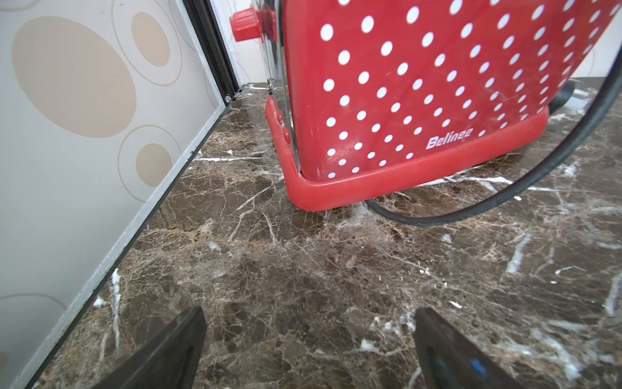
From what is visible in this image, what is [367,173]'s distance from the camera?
0.609 feet

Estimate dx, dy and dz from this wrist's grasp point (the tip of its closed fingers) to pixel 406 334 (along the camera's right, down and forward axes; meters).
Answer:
(0.066, 0.038, 0.052)

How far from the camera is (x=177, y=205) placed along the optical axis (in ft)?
0.791

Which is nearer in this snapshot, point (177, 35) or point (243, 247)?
point (243, 247)

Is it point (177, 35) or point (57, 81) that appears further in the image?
point (177, 35)

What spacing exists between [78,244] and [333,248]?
265mm

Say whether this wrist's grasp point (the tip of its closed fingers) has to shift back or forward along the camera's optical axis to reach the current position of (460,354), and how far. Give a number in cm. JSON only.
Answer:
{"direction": "back", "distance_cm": 2.8}

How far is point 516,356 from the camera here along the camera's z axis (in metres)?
0.134

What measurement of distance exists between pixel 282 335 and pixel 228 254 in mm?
82

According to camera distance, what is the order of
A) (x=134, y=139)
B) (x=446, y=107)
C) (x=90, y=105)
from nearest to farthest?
(x=446, y=107) < (x=90, y=105) < (x=134, y=139)

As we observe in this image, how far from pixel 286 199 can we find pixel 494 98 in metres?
0.191

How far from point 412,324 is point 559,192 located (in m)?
0.187

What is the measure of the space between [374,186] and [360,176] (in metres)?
0.017

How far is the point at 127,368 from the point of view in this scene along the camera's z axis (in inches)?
2.43

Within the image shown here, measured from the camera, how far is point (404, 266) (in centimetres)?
17.5

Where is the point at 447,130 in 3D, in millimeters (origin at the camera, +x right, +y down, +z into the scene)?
(112, -48, 175)

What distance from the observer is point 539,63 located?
0.156 metres

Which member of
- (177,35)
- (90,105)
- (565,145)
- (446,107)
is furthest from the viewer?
(177,35)

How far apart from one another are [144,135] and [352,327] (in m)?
0.331

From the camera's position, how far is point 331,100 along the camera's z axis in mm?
132

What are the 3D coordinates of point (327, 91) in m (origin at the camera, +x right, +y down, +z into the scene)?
(0.011, -0.056, 0.127)

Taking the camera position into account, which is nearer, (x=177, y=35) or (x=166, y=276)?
(x=166, y=276)

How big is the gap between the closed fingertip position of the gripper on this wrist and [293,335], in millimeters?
74

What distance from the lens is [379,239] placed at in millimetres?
191

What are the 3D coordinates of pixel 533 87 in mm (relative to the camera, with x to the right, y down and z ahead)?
(178, -80, 172)

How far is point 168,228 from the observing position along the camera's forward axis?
224 millimetres

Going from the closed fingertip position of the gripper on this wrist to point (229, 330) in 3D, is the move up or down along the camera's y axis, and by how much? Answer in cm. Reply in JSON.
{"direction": "down", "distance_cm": 4.4}
